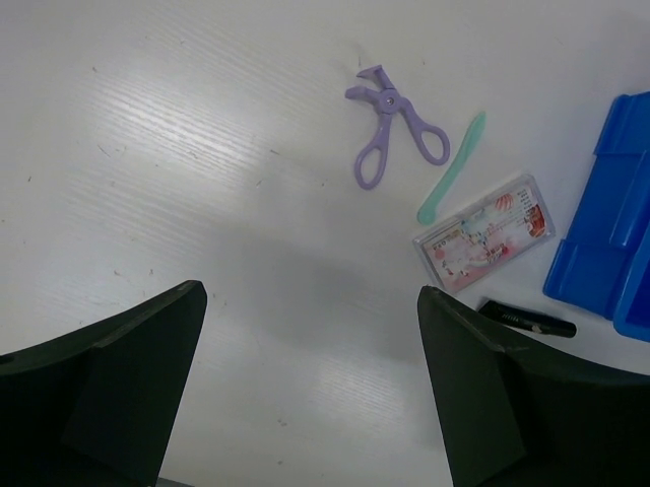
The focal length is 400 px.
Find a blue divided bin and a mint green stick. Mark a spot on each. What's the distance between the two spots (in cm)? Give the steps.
Blue divided bin: at (599, 274), depth ≈ 31.9 cm
Mint green stick: at (474, 131), depth ≈ 33.4 cm
Offset in the image plane ≈ 15.3 cm
Depth offset = 33.4 - 31.9 = 1.5 cm
Total distance = sqrt(offset in the image plane^2 + depth offset^2) = sqrt(15.3^2 + 1.5^2) = 15.4 cm
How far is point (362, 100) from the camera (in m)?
0.316
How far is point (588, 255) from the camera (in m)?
0.337
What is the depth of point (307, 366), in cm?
34.9
